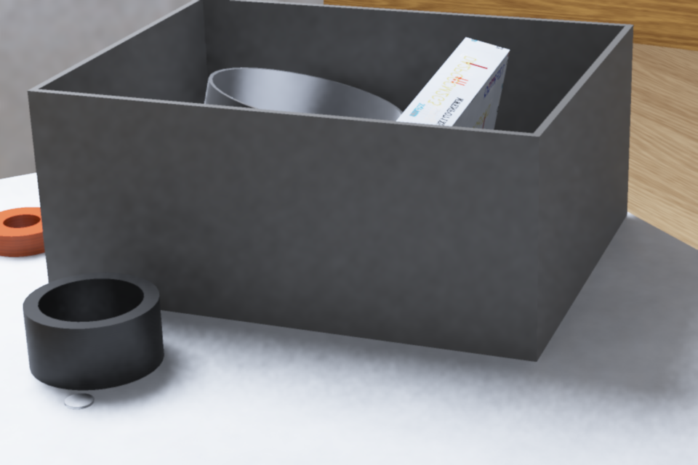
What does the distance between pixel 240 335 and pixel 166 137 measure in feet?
0.516

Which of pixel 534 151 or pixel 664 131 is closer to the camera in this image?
pixel 534 151

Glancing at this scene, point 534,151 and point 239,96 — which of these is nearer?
point 534,151

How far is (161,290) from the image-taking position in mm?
1290

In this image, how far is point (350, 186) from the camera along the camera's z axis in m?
1.196

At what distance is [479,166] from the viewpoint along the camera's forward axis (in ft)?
3.785

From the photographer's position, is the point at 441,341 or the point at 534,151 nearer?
the point at 534,151

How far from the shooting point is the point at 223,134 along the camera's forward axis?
3.998ft

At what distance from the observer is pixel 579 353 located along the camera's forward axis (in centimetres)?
120.4

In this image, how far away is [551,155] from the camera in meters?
1.168

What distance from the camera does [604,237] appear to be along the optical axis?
1.371 meters

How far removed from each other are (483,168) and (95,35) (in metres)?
0.833

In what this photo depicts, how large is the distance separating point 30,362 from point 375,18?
0.462 m

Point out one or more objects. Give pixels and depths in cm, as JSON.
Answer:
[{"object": "coin", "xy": [79, 401], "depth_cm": 115.5}]

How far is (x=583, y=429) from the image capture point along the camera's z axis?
109.9cm

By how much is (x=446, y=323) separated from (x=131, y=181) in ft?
0.861

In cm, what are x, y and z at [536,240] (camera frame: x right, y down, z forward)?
(13.0, 0.5, 115.8)

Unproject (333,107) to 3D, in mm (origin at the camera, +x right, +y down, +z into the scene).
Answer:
(-14, -112, 1493)
